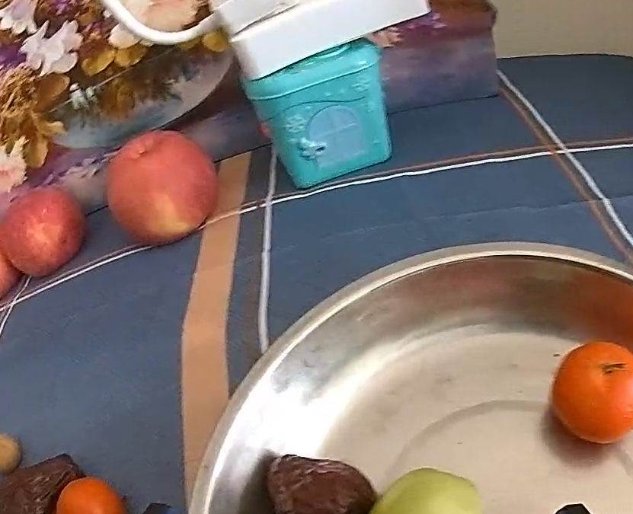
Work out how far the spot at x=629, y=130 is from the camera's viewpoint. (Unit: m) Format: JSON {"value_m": 0.277}
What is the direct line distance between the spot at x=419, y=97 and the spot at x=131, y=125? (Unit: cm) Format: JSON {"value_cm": 22.2}
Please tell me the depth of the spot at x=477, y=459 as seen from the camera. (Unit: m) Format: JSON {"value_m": 0.155}
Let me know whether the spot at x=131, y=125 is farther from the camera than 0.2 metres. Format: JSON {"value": true}
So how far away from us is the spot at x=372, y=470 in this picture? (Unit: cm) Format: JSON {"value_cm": 16.3}
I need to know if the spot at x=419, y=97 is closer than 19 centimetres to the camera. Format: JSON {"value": false}
